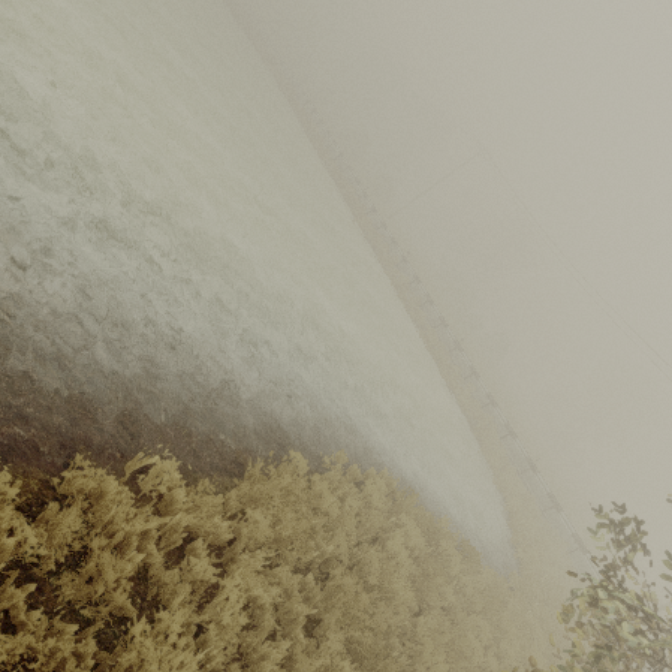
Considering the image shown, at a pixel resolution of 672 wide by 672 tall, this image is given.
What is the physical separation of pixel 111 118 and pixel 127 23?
9.22 metres

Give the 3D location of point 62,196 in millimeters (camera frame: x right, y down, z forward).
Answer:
(-4111, -2090, 7070)

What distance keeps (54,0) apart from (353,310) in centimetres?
1279

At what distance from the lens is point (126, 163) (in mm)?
9676

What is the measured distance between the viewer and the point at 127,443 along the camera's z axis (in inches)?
206

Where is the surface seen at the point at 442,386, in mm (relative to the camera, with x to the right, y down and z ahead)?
(5257, 2516, 23920)

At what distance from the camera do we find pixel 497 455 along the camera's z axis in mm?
22056

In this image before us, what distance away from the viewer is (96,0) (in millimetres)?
15322

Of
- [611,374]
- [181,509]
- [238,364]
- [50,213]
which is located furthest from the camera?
[611,374]

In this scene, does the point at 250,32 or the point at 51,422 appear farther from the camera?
the point at 250,32

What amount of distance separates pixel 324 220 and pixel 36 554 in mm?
22577

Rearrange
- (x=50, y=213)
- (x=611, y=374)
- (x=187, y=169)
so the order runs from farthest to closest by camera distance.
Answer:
(x=611, y=374)
(x=187, y=169)
(x=50, y=213)

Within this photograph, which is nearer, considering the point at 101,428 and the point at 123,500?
the point at 123,500

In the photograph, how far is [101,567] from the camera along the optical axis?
3652 mm

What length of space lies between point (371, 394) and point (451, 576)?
207 inches

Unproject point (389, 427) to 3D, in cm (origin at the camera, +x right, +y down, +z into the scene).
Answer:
(148, 251, 1328)

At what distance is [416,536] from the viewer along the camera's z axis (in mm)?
8787

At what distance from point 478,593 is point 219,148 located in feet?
50.1

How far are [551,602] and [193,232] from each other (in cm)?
1462

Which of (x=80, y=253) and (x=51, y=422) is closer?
(x=51, y=422)

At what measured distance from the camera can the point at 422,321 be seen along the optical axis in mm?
28390

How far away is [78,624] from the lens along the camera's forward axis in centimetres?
341
